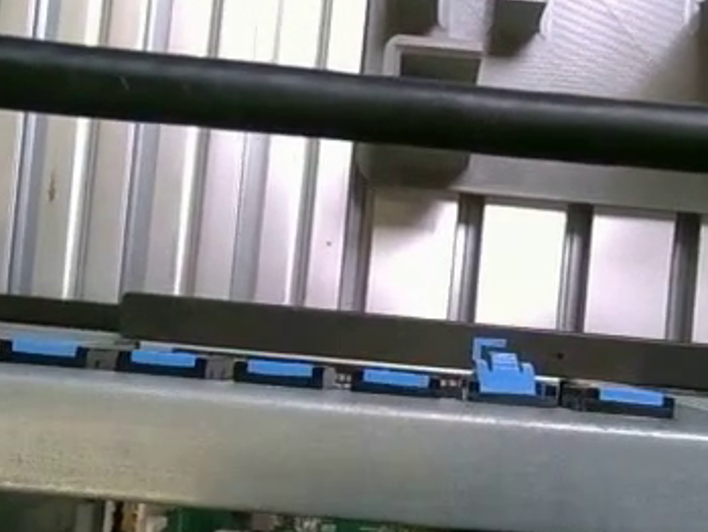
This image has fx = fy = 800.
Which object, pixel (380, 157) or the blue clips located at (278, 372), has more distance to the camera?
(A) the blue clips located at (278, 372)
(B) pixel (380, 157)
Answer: B
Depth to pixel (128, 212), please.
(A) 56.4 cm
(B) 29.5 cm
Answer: B
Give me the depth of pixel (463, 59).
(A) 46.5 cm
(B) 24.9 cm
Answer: B
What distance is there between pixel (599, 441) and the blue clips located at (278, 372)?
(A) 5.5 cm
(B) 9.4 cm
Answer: A
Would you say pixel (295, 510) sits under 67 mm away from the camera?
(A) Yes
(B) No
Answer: B
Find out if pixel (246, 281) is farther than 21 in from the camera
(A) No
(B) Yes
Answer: A
